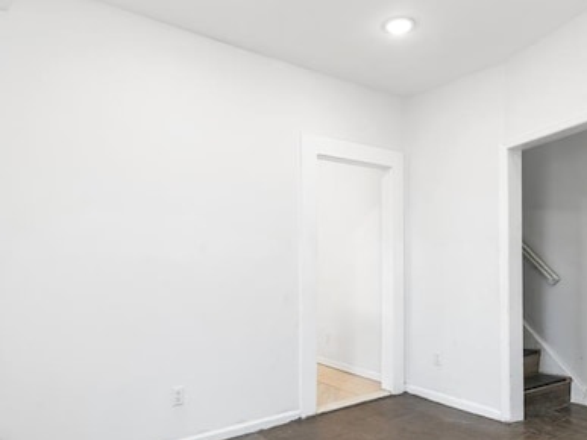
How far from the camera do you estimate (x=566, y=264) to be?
394 centimetres

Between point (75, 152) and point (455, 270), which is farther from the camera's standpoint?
point (455, 270)

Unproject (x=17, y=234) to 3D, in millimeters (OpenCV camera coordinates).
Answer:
(-1458, 84, 2463)

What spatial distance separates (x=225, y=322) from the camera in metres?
3.10

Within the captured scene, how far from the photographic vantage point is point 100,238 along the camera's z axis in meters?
2.69

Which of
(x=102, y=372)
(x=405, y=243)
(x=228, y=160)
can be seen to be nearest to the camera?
(x=102, y=372)

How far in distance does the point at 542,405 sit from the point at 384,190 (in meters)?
2.25

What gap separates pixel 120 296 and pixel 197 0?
1813 mm

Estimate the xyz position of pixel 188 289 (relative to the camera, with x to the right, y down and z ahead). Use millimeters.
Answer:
(-679, 459, 2963)

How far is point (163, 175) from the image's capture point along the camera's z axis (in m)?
2.92

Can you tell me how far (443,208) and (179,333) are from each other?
7.85 feet

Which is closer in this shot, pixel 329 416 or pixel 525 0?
pixel 525 0

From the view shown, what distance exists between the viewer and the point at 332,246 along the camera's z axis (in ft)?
17.3

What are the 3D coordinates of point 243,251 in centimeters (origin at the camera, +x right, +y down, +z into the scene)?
(-35, 23, 322)

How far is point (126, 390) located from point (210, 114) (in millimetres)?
1850

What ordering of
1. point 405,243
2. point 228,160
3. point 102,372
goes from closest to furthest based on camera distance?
point 102,372 → point 228,160 → point 405,243

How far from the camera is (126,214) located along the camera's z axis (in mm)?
2776

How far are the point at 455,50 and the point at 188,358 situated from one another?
2879 millimetres

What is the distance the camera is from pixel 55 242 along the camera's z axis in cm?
256

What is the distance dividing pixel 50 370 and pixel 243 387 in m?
1.23

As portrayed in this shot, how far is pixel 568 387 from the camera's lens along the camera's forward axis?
3669mm

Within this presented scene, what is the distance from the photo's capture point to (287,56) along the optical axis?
3470mm

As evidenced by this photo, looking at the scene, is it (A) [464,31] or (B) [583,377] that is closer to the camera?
(A) [464,31]
